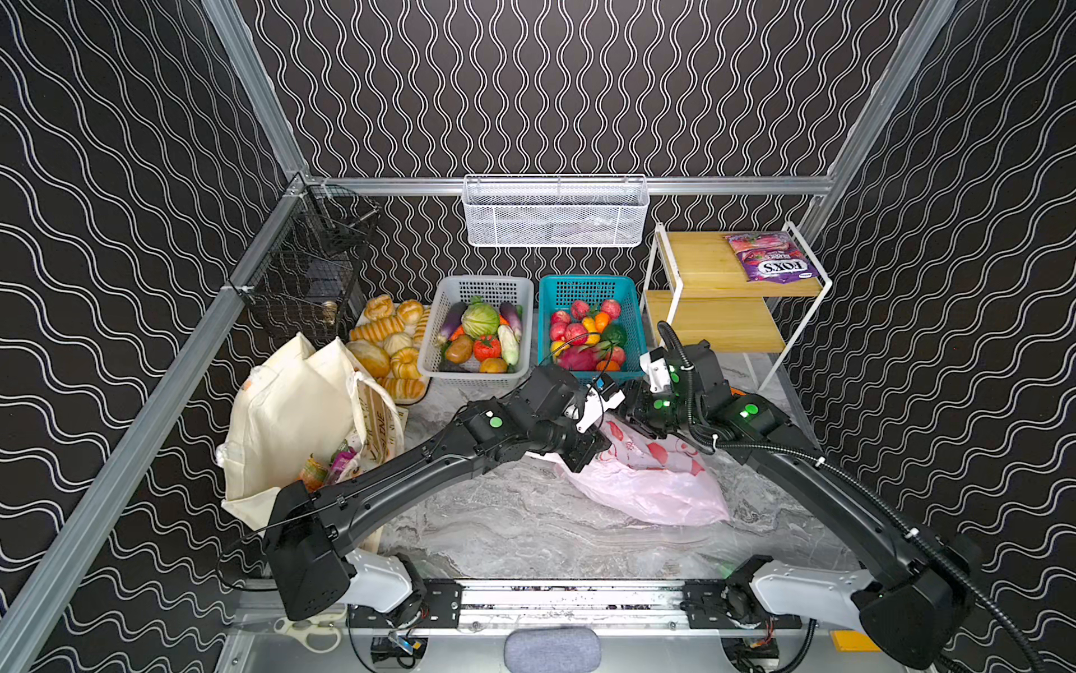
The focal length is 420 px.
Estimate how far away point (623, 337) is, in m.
1.105
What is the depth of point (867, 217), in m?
0.862
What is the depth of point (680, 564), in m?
0.807
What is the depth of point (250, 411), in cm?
72.5
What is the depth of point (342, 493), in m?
0.435
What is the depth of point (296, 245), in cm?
95.4
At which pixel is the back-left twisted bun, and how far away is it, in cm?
(378, 307), 118.5 cm
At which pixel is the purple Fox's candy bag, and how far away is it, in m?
(768, 256), 0.820 m
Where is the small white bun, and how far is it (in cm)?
(393, 342), 109.7 cm
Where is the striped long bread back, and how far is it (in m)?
(374, 331), 1.131 m
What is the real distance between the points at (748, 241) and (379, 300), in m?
0.956
